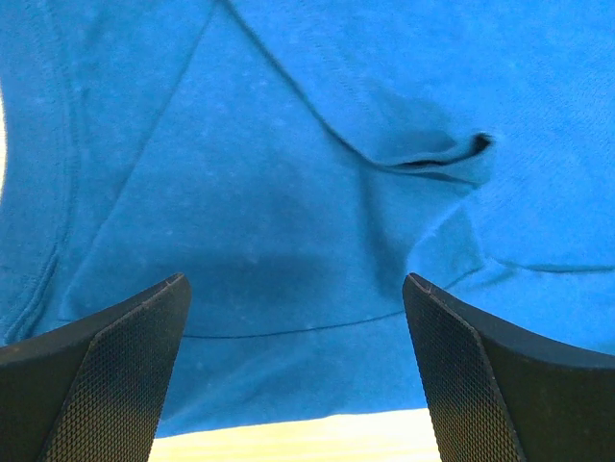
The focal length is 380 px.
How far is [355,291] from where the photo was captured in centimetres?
19.5

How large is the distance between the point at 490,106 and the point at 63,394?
8.58 inches

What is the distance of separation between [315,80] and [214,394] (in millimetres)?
156

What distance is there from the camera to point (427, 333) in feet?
0.397

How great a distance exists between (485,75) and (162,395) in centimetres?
21.0

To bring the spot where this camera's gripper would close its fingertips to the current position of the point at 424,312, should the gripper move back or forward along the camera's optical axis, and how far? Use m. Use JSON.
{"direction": "back", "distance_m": 0.025}

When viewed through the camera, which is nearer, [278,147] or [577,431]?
[577,431]

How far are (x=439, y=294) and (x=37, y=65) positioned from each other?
175 mm

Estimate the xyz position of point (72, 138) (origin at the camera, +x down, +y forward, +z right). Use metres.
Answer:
(-0.041, 0.155, -0.099)

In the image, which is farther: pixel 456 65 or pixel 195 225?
pixel 456 65

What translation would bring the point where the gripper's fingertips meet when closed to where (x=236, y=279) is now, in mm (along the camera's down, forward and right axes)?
(2, 31, -29)

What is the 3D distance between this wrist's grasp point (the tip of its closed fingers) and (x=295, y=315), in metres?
0.046

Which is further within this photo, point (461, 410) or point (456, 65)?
point (456, 65)

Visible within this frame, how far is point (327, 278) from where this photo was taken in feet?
0.626

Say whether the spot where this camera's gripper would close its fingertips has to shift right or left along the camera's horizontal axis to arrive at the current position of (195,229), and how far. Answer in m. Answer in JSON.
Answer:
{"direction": "left", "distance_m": 0.046}

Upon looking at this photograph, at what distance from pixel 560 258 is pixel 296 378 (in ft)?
0.569

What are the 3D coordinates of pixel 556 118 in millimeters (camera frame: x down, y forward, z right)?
(-66, 212, 141)

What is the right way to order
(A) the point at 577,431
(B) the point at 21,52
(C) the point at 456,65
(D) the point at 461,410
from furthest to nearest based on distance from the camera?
1. (C) the point at 456,65
2. (B) the point at 21,52
3. (D) the point at 461,410
4. (A) the point at 577,431

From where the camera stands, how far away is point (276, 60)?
16.9 centimetres

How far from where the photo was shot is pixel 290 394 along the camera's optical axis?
192 millimetres

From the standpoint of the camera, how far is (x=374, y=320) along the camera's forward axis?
0.652ft

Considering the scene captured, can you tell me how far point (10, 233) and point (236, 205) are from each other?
9.3 centimetres

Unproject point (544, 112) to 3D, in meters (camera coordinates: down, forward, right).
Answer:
(-0.069, 0.209, 0.132)

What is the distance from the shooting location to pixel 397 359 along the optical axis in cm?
20.5

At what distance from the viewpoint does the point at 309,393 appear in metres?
0.195

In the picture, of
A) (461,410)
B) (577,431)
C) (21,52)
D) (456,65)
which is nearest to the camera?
(577,431)

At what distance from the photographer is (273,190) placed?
178 millimetres
